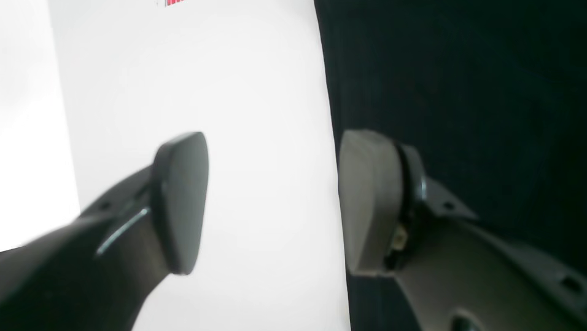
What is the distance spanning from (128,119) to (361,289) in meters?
0.27

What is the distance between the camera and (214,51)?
0.930ft

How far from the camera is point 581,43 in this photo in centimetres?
18.6

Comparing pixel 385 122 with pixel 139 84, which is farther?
pixel 139 84

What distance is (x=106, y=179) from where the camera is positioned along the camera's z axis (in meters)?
0.34

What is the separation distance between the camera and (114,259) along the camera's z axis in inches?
2.80

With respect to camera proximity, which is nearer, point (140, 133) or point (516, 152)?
point (516, 152)

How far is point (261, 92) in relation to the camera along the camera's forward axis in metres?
0.27

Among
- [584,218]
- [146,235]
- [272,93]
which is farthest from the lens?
[272,93]

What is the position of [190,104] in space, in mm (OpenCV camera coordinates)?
(-92, -54, 296)

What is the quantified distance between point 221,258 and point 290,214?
3.21 inches

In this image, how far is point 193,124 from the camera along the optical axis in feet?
0.97

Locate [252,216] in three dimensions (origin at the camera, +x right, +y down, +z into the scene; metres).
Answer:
(-0.034, 0.042, 0.276)

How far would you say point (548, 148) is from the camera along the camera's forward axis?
0.636ft

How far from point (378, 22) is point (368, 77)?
0.04m

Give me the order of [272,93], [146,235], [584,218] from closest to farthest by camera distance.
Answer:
[146,235] < [584,218] < [272,93]

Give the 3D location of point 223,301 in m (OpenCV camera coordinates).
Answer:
(-0.063, 0.121, 0.293)

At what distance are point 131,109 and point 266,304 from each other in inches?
8.86

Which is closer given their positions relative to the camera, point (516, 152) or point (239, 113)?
point (516, 152)

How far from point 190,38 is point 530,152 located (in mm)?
268

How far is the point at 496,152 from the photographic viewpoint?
0.669ft

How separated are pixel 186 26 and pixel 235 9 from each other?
0.05 m

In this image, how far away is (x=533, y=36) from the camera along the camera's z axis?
194 mm
